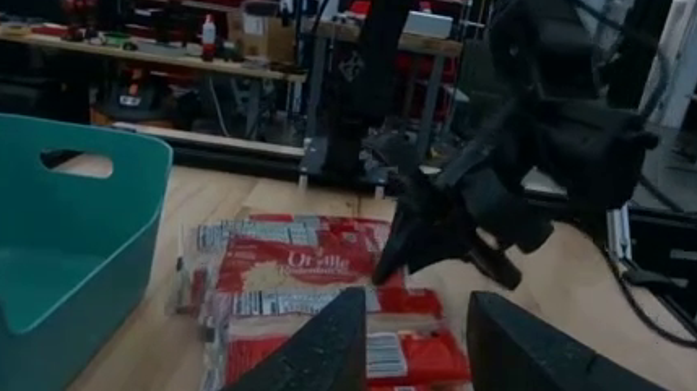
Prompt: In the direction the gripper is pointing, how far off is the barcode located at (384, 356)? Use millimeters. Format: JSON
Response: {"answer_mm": 209}

